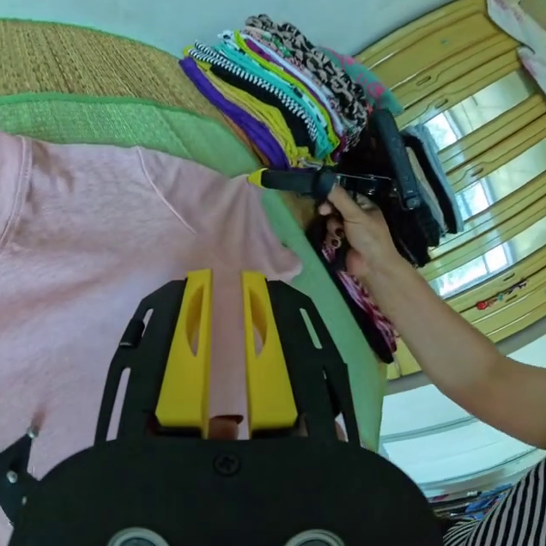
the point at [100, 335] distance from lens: 0.14 meters
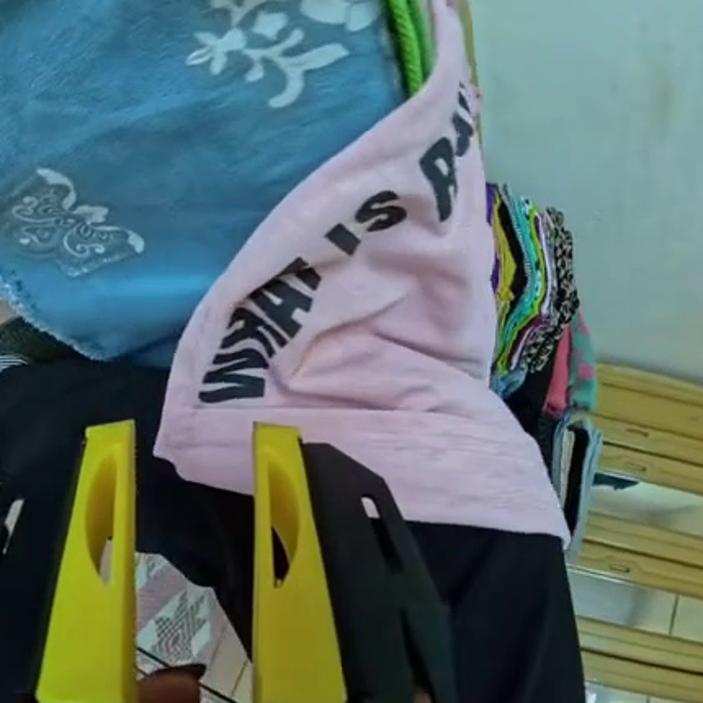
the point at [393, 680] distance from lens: 0.06 meters
